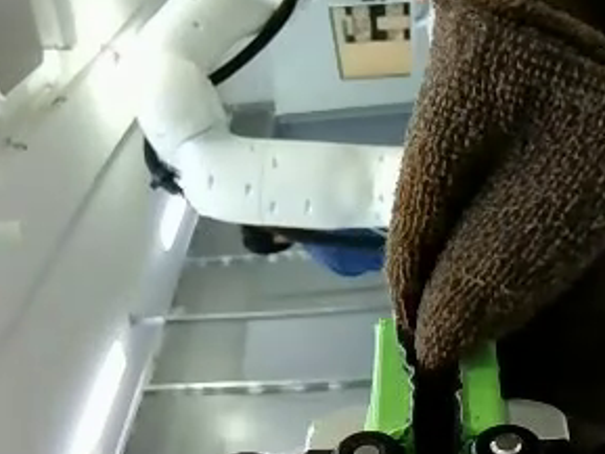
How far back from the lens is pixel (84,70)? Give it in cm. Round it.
roughly 355cm
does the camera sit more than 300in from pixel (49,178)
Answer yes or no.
no
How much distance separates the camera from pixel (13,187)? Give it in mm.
roughly 2848mm
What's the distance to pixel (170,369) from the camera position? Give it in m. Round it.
roughly 3.79m
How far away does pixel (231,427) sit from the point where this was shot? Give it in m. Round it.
roughly 3.47m
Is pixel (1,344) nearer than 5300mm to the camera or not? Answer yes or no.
yes
